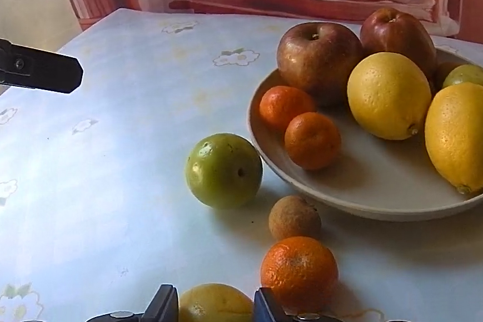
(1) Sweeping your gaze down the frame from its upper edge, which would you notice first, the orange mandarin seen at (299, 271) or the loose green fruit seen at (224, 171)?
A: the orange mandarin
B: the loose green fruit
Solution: B: the loose green fruit
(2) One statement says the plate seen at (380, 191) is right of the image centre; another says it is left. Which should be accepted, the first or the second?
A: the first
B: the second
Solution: A: the first
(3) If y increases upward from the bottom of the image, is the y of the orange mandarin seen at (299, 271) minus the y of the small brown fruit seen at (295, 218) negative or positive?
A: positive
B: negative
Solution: B: negative
